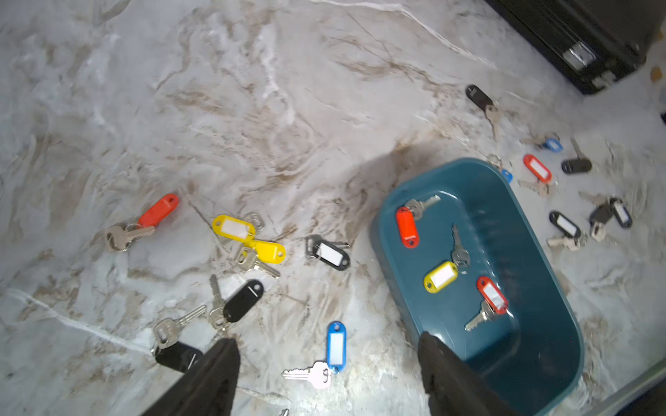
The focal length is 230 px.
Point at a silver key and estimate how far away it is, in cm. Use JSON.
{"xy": [248, 262], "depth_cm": 26.2}
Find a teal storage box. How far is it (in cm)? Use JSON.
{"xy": [523, 351], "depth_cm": 27.9}
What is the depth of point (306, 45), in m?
0.324
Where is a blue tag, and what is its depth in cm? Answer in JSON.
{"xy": [336, 344], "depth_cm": 26.0}
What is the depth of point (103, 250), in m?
0.246
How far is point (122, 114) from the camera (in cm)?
27.2
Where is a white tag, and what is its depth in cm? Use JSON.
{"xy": [327, 253], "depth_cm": 27.6}
